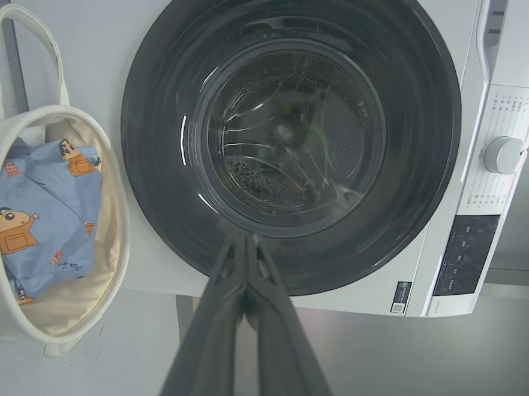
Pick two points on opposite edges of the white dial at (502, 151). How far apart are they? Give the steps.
True size ≈ 5.7 cm
Endpoints: (495, 172), (508, 136)
Apparent size = √((508 - 495)² + (172 - 136)²) = 38 px
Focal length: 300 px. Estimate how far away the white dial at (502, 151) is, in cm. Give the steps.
Depth = focal length · true size / apparent size = 300 · 5.7 / 38 = 45.0 cm
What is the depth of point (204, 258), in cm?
50.5
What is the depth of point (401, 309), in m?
0.547
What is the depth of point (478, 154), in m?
0.445
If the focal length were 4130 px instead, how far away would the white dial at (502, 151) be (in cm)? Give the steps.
Depth = focal length · true size / apparent size = 4130 · 5.7 / 38 = 619.5 cm
